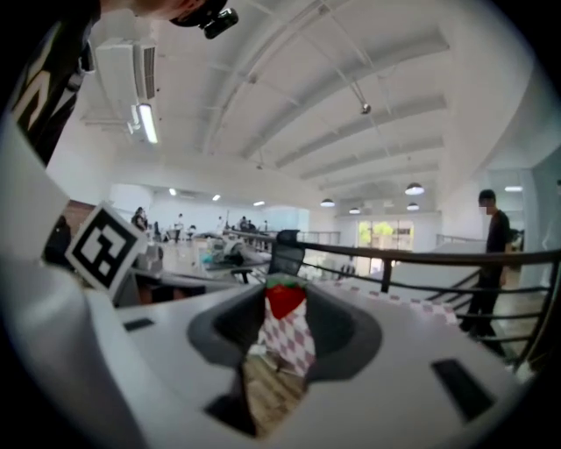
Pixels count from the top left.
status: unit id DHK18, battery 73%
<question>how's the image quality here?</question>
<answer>a bit blurry, with fisheye distortion and dark corners</answer>
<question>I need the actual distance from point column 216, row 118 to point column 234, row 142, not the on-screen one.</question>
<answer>That's roughly 4.4 feet.</answer>
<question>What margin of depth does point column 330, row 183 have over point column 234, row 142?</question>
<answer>7.9 feet behind.</answer>
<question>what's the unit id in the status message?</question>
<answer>DHK18</answer>
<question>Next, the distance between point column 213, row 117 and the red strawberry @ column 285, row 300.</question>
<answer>They're about 11.6 feet apart.</answer>
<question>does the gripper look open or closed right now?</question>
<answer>can't tell for sure</answer>
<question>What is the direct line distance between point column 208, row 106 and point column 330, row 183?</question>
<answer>18.3 feet</answer>
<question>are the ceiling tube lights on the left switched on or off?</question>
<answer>the tube light on the left is switched on.</answer>
